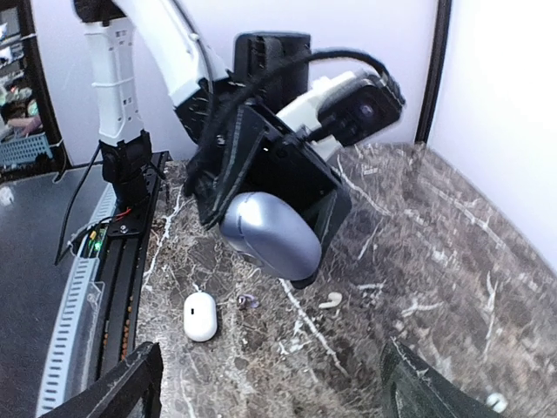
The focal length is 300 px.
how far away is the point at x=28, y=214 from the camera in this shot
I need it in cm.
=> 50.3 cm
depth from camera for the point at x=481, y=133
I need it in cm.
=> 58.3 cm
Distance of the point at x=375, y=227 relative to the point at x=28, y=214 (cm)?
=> 70.7 cm
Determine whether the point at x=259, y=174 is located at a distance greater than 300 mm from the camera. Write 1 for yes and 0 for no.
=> 0
